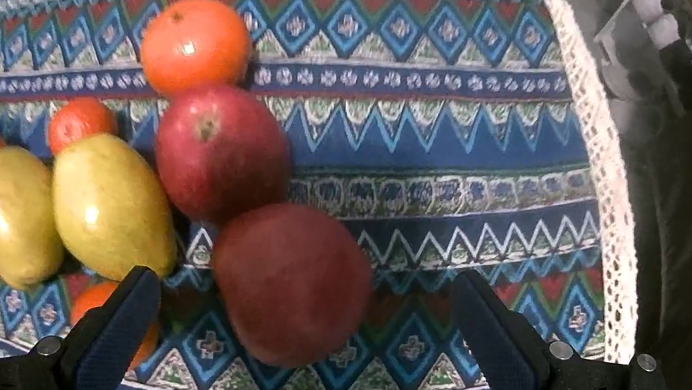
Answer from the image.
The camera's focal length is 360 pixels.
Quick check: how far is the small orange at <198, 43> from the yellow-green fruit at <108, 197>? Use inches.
~3.6 inches
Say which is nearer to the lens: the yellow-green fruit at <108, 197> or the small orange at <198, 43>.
The yellow-green fruit
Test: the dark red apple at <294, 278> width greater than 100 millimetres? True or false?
False
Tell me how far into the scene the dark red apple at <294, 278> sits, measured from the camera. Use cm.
~12.1 centimetres
